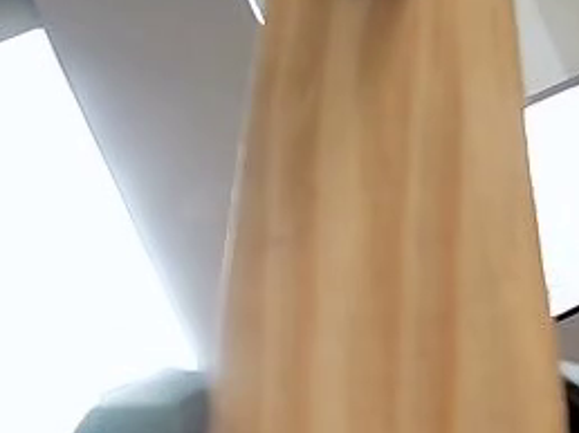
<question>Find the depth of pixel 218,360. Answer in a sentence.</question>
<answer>Pixel 218,360 lies at roughly 8.3 cm from the camera.</answer>
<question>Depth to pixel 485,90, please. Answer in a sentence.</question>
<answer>Pixel 485,90 appears at a camera distance of 9.4 cm.</answer>
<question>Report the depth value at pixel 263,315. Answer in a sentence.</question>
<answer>Along the camera's viewing axis, pixel 263,315 is 8.3 cm out.</answer>
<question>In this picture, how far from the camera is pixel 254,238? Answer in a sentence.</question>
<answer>From the lens, pixel 254,238 is about 9.0 cm away.</answer>
